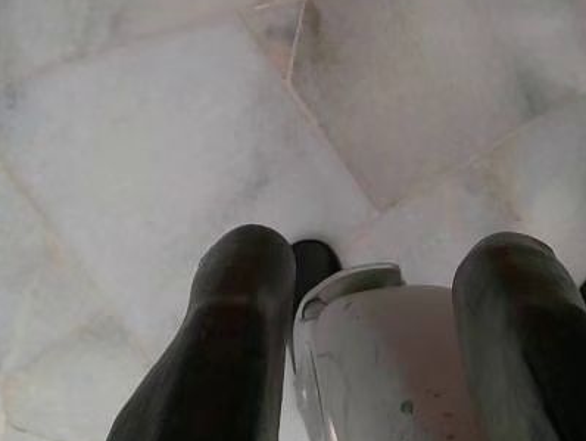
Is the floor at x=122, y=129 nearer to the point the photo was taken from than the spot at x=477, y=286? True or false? false
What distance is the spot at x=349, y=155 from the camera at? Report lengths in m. 0.640 m
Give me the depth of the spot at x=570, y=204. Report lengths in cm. 62.9 cm
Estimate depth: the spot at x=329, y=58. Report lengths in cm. 64.3 cm
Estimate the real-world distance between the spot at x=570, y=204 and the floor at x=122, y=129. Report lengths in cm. 48.7 cm
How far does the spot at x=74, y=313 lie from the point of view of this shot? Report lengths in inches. 25.5 in
